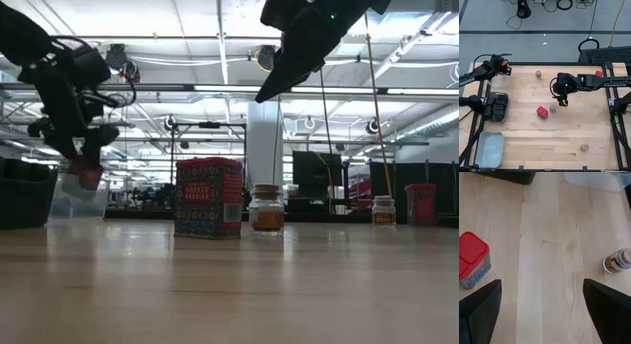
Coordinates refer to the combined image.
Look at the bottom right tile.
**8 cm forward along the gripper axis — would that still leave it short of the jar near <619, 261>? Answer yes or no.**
yes

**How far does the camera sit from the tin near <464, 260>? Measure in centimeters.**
20.9 cm

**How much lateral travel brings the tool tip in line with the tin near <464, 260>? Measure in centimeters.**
left by 9.6 cm

